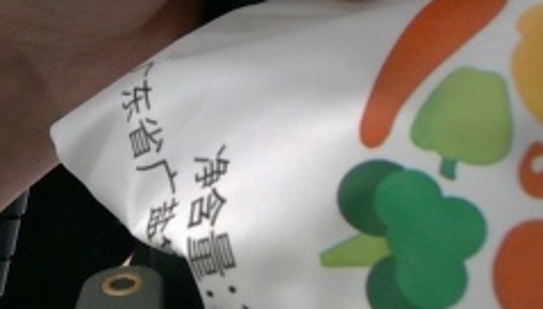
### How far from the surface at (7, 185) is the surface at (360, 307)?
A. 60 millimeters
B. 106 millimeters
B.

### How far from the surface at (339, 64) is the surface at (326, 296)?
A. 51 millimeters
B. 31 millimeters
B.

### How far from the surface at (439, 228) is the surface at (460, 146) in mm?
10 millimeters

### depth of the surface at (7, 185)
A. 129 millimeters
B. 253 millimeters
C. 496 millimeters
D. 65 millimeters
A.

### What distance separates the surface at (439, 228) from the camera?
A. 31 millimeters
B. 61 millimeters
C. 15 millimeters
B.

### How far does the surface at (403, 307) lie from the point of view of this shot?
A. 118 millimeters
B. 224 millimeters
C. 426 millimeters
D. 62 millimeters
D.

